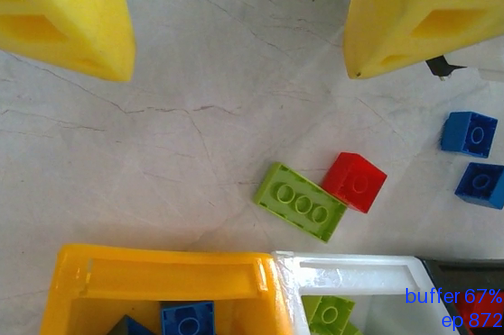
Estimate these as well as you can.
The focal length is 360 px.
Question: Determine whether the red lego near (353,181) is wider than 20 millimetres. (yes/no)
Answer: yes

